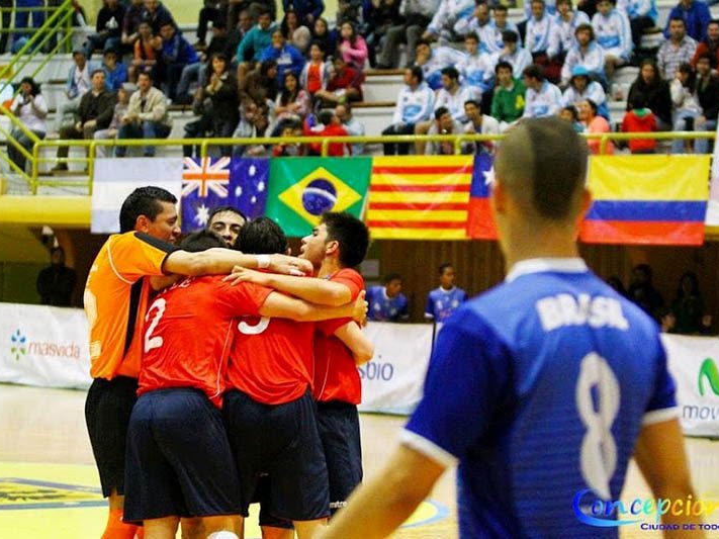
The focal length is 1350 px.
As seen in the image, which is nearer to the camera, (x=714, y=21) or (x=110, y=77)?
(x=714, y=21)

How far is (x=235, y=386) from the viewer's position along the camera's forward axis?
5.76 meters

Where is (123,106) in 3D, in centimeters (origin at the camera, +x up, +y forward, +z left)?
(265, 2194, 383)

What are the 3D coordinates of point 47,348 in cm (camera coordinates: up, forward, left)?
(-116, 1984, 460)

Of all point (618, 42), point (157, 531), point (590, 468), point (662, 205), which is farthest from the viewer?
point (618, 42)

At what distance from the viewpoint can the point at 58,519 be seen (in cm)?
913

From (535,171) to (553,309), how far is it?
274 mm

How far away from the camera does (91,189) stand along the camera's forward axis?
20872 mm

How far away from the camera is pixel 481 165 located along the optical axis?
17.2 m

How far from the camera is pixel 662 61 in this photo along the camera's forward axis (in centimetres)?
1872

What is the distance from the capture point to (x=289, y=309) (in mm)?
5747

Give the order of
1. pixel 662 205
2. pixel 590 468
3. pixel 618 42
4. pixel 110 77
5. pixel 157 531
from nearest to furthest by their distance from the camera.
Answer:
pixel 590 468, pixel 157 531, pixel 662 205, pixel 618 42, pixel 110 77

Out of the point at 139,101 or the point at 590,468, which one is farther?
the point at 139,101

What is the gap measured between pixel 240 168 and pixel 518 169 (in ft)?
54.0

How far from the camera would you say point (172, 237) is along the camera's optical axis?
6.36 metres

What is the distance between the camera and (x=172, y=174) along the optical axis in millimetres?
19437

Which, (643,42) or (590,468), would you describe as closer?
(590,468)

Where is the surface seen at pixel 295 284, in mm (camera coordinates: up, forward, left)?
(-64, 5731, 270)

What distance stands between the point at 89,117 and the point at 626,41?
29.1ft

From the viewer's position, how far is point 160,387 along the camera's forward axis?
5627 millimetres

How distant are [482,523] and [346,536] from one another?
10.7 inches

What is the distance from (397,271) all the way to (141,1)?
278 inches

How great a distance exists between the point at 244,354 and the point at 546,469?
10.8 feet
